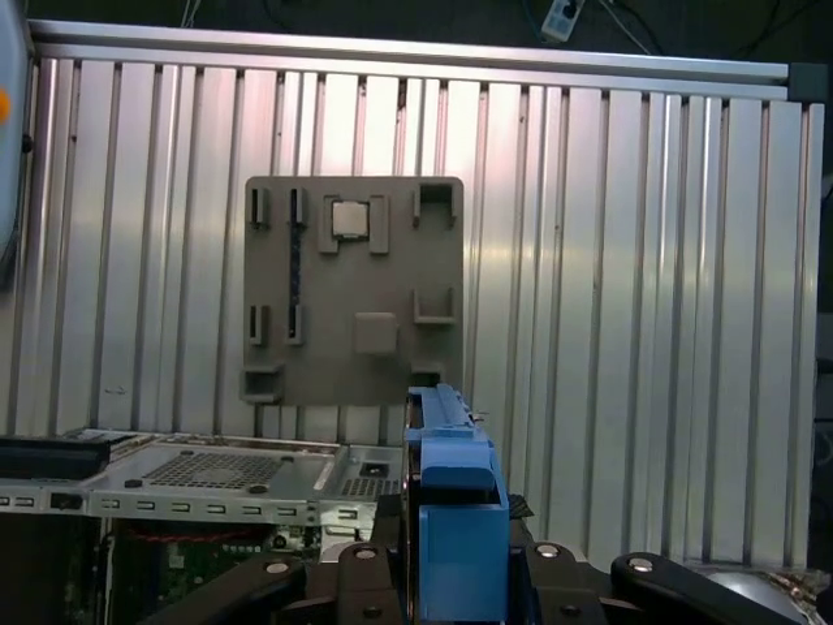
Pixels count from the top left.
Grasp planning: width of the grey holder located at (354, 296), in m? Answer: Approximately 0.20 metres.
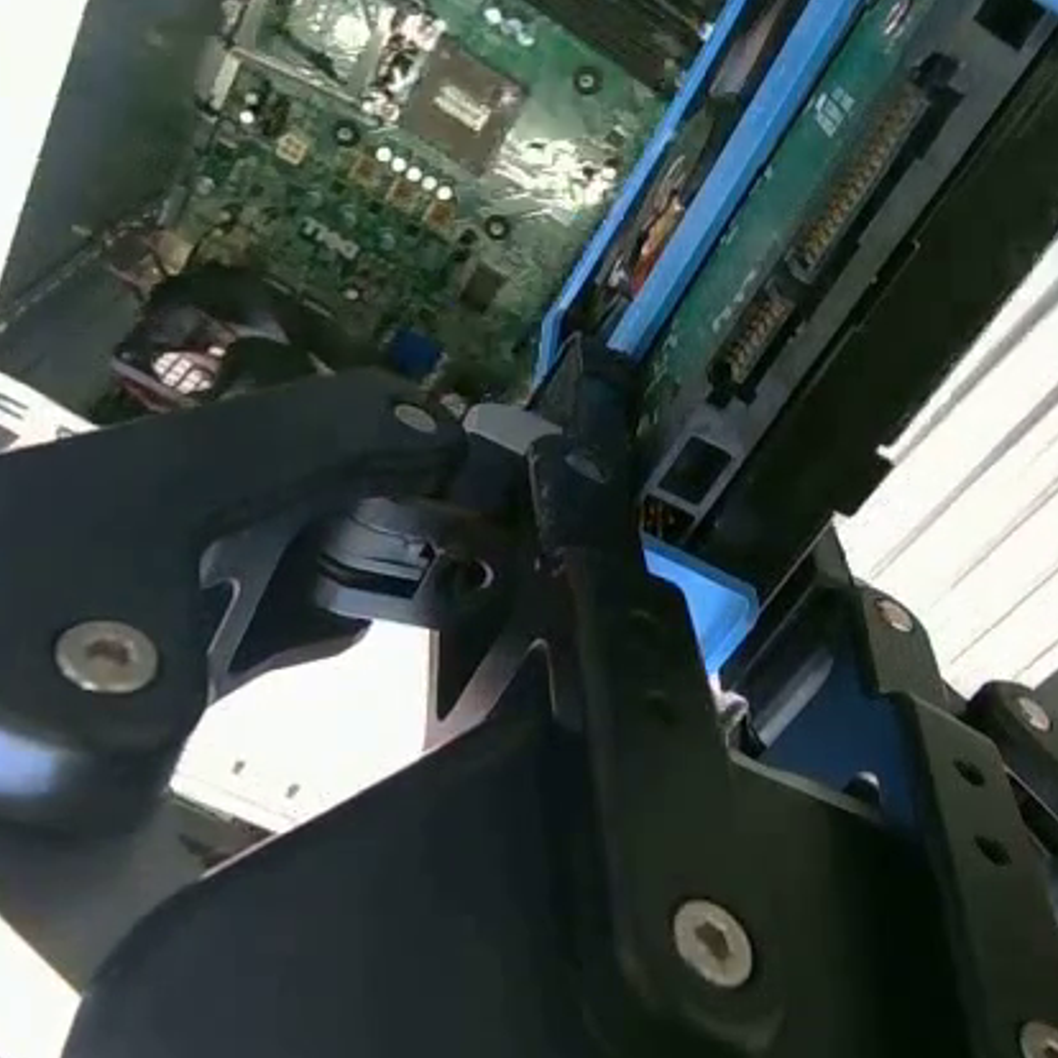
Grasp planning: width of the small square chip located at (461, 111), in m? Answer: Approximately 0.04 metres.
